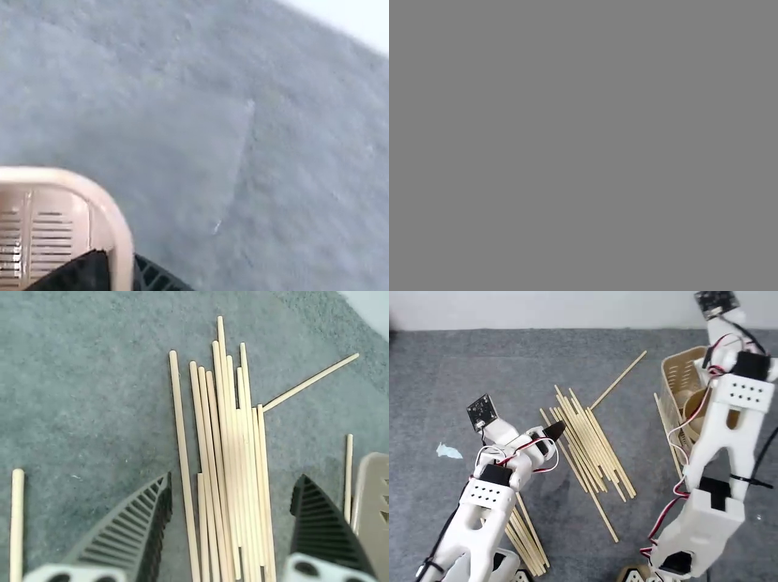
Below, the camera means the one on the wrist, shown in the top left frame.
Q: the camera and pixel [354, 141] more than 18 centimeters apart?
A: yes
